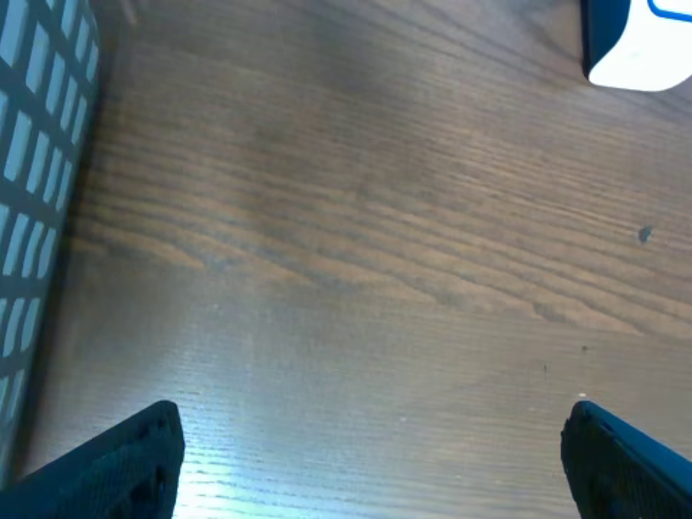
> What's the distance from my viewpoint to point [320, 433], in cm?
Roughly 31.4 centimeters from the viewpoint.
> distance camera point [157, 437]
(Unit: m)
0.090 meters.
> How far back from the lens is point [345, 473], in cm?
It's about 31.4 centimeters away.
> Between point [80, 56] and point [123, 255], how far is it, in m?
I get 0.118 meters.
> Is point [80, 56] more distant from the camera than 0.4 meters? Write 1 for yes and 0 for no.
0
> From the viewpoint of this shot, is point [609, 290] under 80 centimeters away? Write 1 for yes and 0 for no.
1
